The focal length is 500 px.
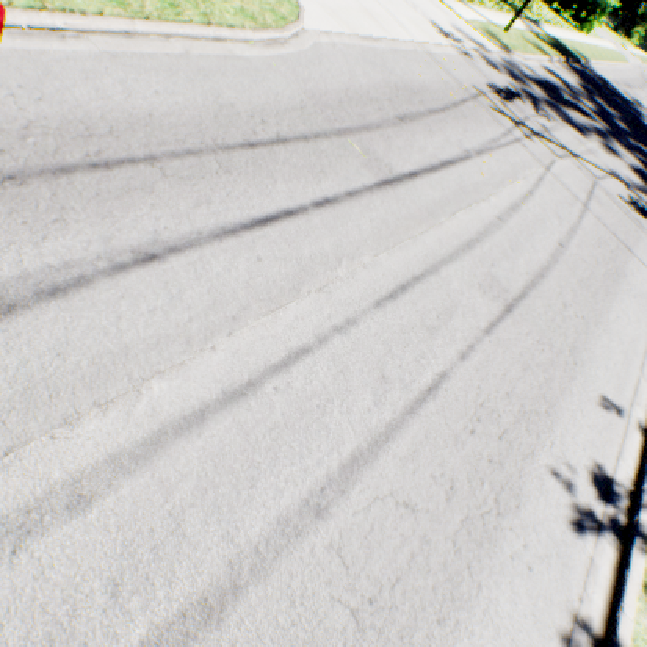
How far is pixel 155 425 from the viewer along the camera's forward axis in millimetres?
3692

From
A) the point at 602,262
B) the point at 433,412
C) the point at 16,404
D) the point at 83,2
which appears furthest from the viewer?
the point at 602,262

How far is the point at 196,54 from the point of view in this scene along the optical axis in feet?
23.9

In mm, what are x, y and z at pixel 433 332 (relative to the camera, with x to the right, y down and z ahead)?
(1339, 118, 6203)

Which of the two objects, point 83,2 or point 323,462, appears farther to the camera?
point 83,2

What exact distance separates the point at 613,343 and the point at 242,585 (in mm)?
7874

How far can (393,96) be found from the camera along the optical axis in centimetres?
1033

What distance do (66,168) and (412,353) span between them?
4.05 m

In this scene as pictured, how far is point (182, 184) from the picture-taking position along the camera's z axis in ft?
17.8

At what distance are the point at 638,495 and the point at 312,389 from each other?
15.1ft

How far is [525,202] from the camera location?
1064 centimetres

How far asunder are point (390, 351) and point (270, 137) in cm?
354

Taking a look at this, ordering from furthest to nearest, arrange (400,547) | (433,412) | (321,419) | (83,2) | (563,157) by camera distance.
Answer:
(563,157), (83,2), (433,412), (321,419), (400,547)

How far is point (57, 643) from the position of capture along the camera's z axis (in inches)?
105

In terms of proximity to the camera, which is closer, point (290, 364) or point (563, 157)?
point (290, 364)

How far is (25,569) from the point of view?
2795 mm

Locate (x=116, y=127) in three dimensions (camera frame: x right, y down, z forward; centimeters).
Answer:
(-226, -213, 543)

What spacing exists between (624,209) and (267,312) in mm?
13579

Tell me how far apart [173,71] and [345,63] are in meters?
4.49

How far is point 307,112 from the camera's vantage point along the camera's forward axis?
8.01 m

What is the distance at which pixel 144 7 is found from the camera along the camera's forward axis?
7.08m

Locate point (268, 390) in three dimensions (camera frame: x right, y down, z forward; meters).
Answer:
(-0.49, 0.60, 4.41)

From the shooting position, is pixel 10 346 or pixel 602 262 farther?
pixel 602 262
